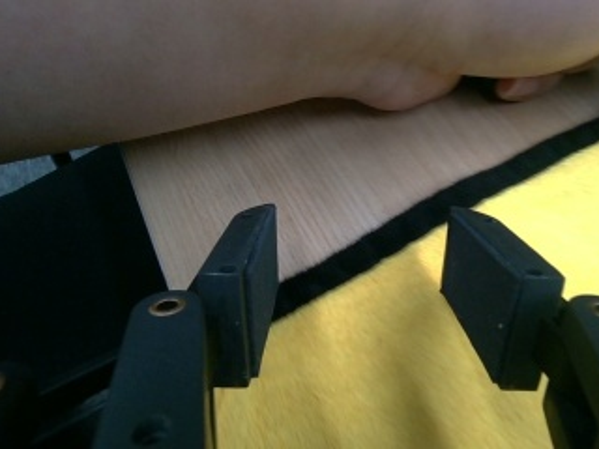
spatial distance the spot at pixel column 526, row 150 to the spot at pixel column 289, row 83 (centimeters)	8.7
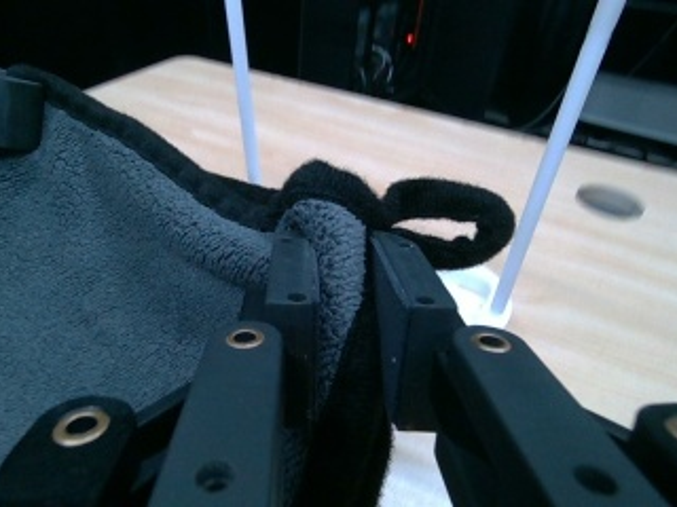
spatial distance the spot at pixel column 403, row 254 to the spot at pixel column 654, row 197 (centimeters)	39.7
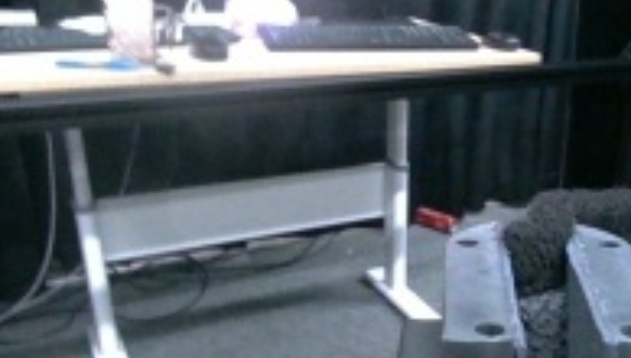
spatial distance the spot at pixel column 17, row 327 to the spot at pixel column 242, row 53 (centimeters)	97.2
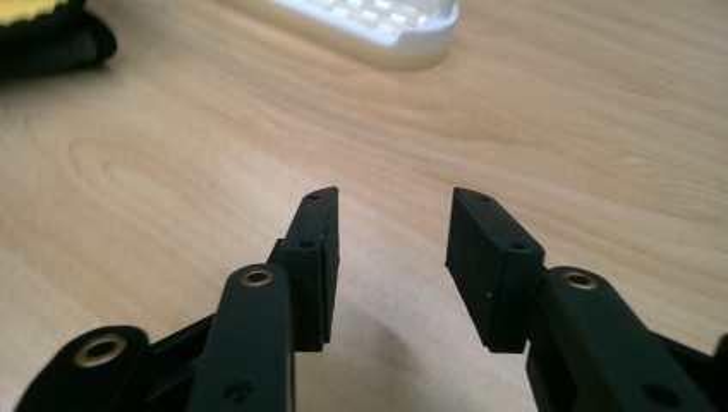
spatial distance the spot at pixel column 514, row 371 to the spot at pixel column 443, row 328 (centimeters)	2.7
